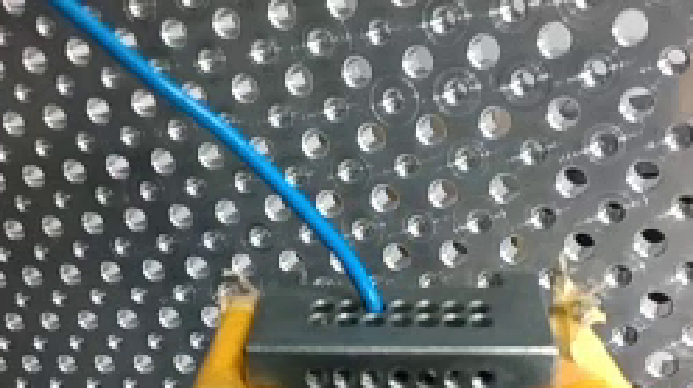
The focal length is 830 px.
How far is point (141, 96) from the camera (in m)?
0.28
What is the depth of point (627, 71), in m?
0.22
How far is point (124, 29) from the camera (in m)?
0.27
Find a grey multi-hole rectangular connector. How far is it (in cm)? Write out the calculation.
Position in the image: (454, 350)
Edges: (246, 360), (550, 339)
Size in pixels = sqrt((550 - 246)^2 + (360 - 339)^2) = 305 px
Real size: about 4.3 cm
Distance from the camera = focal length * real size / size in pixels = 830 * 4.3 / 305 = 11.7 cm
